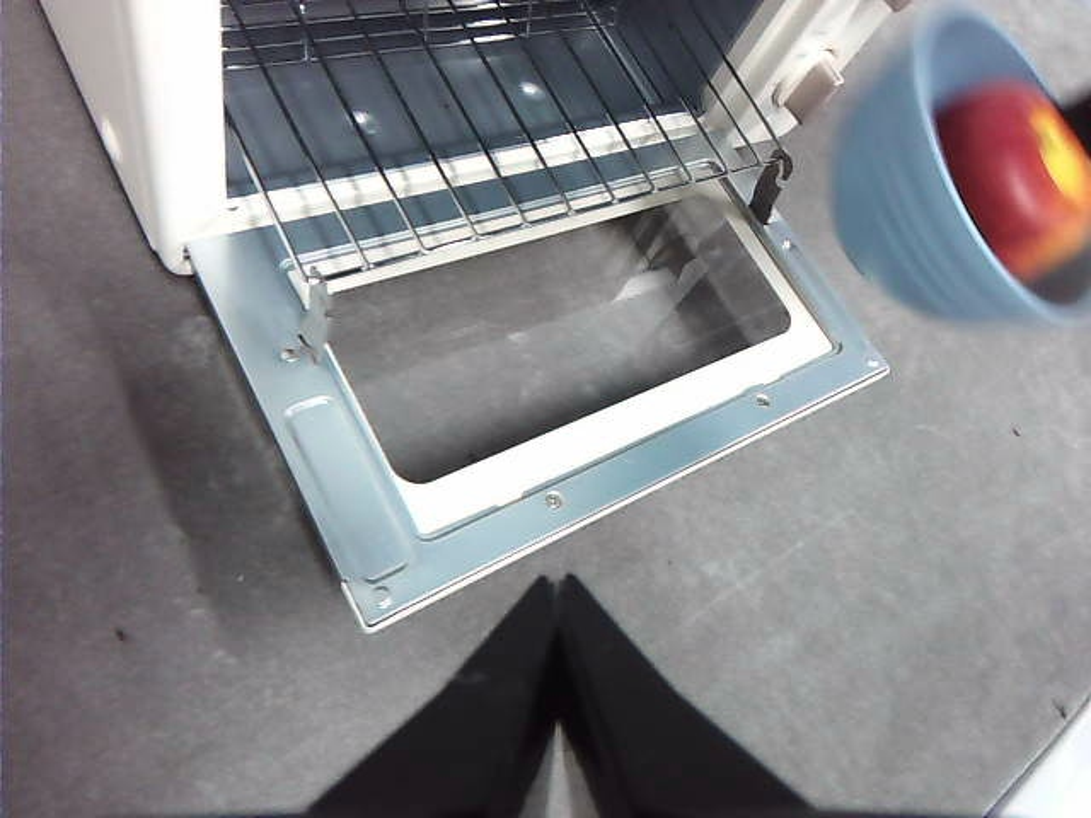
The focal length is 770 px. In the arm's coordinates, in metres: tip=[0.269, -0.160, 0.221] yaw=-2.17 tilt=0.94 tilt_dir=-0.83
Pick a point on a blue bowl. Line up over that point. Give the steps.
Blue bowl: at (907, 229)
Going straight down, the gripper lands at: (401, 763)
Gap right in the image ≈ 0.141 m
Gap up in the image ≈ 0.157 m
Image right, in the arm's axes = (cos(yaw), sin(yaw)) = (cos(-2.17), sin(-2.17)) = (-0.564, -0.826)
Image up, in the arm's axes = (-sin(yaw), cos(yaw)) = (0.826, -0.564)
Move = gap right × image right + gap up × image up = 0.141 × (-0.564, -0.826) + 0.157 × (0.826, -0.564) = (0.050, -0.205) m
Target = tip + move = (0.269, -0.160) + (0.050, -0.205) = (0.319, -0.365) m
Distance to move = √(0.050² + (-0.205)²) = 0.211 m
Lined up already (within 0.02 m)? 0.211 ≥ 0.02, so no
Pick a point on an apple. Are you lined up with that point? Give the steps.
Apple: at (1016, 161)
Going straight down, the gripper lands at: (401, 763)
Gap right in the image ≈ 0.175 m
Gap up in the image ≈ 0.178 m
Image right, in the arm's axes = (cos(yaw), sin(yaw)) = (cos(-2.17), sin(-2.17)) = (-0.564, -0.826)
Image up, in the arm's axes = (-sin(yaw), cos(yaw)) = (0.826, -0.564)
Move = gap right × image right + gap up × image up = 0.175 × (-0.564, -0.826) + 0.178 × (0.826, -0.564) = (0.048, -0.245) m
Target = tip + move = (0.269, -0.160) + (0.048, -0.245) = (0.317, -0.405) m
Distance to move = √(0.048² + (-0.245)²) = 0.250 m
Lined up (within 0.02 m)? 0.250 ≥ 0.02, so no
